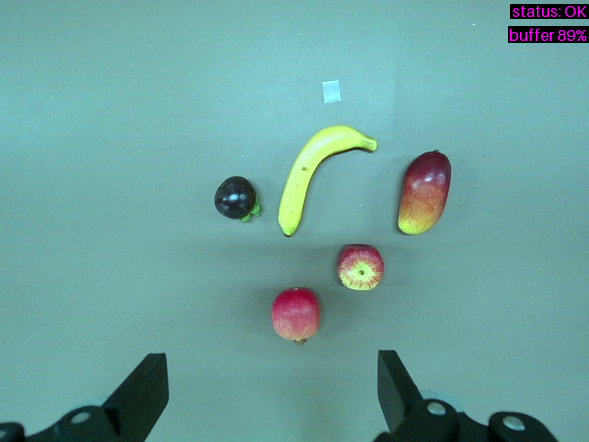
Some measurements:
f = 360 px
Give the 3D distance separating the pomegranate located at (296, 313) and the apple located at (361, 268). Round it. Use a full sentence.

The 3D distance between the pomegranate located at (296, 313) and the apple located at (361, 268) comes to 0.12m.

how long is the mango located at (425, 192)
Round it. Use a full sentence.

End to end, the mango located at (425, 192) spans about 0.11m.

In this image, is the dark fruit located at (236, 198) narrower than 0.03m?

No

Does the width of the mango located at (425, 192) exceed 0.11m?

No

